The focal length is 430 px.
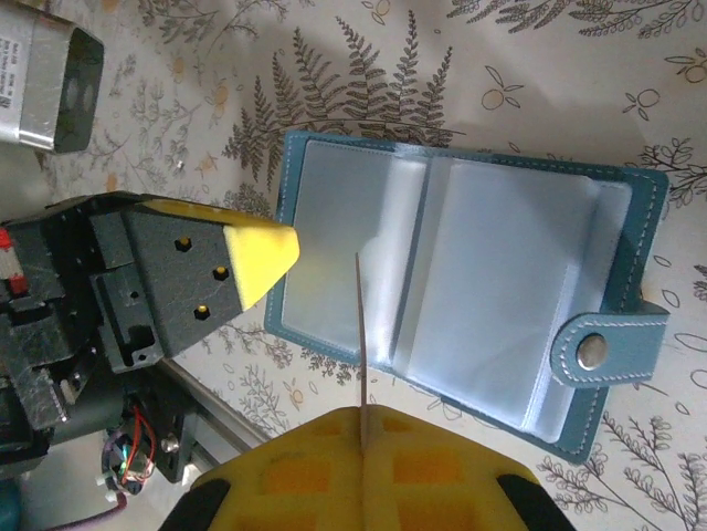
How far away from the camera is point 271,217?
9.86 inches

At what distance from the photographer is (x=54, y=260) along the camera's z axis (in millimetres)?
127

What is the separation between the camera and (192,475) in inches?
12.53

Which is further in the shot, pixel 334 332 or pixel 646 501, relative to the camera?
pixel 334 332

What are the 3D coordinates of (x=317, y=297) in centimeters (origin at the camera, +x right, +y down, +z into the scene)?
(-1.9, 1.6, 21.2)

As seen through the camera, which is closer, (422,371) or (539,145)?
(539,145)

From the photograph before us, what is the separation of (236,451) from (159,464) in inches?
3.59

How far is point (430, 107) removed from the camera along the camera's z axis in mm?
184

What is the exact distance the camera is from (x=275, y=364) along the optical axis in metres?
0.254

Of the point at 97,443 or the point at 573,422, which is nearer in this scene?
the point at 573,422

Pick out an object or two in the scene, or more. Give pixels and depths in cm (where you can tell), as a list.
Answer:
- thin pale credit card (361, 332)
- snap strap (597, 349): 11.5 cm

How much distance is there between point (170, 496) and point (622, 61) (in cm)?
39.7

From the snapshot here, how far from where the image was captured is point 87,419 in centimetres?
32.2

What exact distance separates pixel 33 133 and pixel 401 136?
13.7cm

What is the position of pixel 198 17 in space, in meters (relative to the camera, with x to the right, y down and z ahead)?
(-0.106, -0.165, 0.285)

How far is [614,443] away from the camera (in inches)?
5.81

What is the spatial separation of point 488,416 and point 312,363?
10.2cm

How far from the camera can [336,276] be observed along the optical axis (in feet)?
0.674
